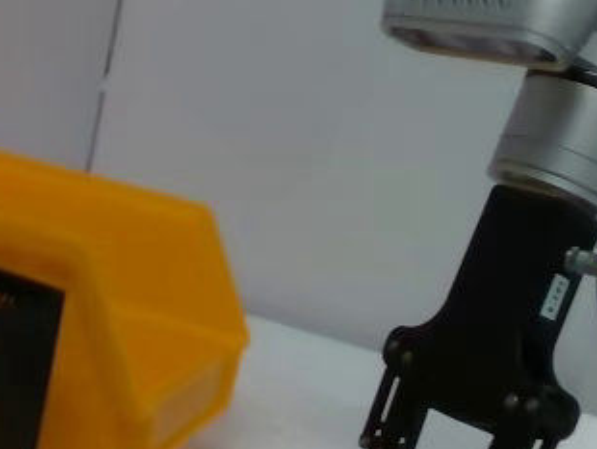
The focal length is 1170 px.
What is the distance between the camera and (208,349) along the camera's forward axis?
0.57m

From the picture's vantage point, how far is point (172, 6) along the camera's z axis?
890mm

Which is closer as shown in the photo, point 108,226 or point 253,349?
point 108,226

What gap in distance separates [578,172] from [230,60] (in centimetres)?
46.2

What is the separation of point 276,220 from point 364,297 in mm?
89

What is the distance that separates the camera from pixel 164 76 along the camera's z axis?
0.90 m

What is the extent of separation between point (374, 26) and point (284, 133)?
0.347ft

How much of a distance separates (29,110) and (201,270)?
0.29 metres

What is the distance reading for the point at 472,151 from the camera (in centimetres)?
84.4

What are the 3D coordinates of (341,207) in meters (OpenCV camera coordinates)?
(0.032, -0.013, 0.876)

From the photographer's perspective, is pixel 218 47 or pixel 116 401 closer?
pixel 116 401

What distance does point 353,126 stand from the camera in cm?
86.6

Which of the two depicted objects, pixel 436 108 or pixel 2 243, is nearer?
pixel 2 243

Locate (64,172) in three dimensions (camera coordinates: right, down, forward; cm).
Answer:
(-11.7, -2.6, 59.8)

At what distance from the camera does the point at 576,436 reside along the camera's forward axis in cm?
75.6

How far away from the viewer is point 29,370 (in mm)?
411

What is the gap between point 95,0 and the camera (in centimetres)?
86.3
